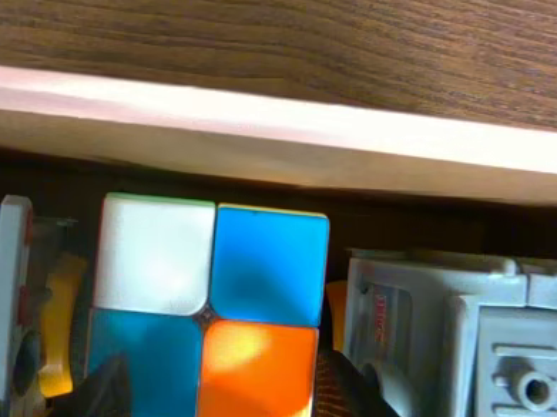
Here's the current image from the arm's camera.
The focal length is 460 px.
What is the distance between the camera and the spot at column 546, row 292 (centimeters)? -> ~9.3 centimetres
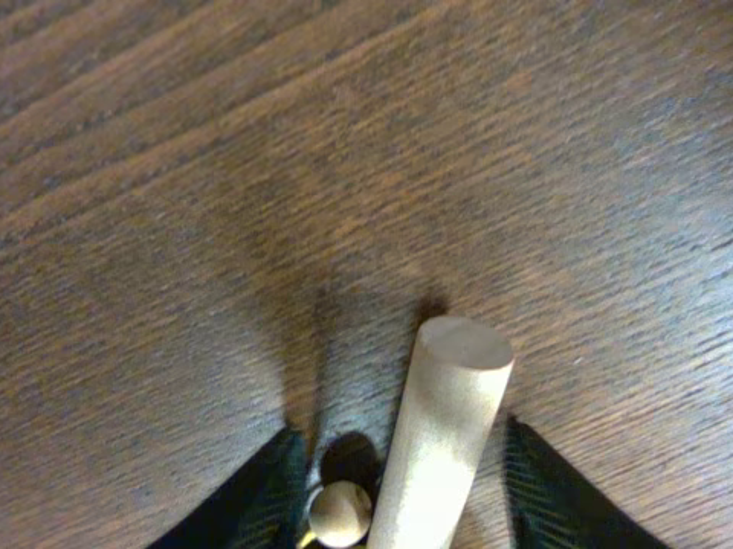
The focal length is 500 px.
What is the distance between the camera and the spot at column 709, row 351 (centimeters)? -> ~8.4 centimetres
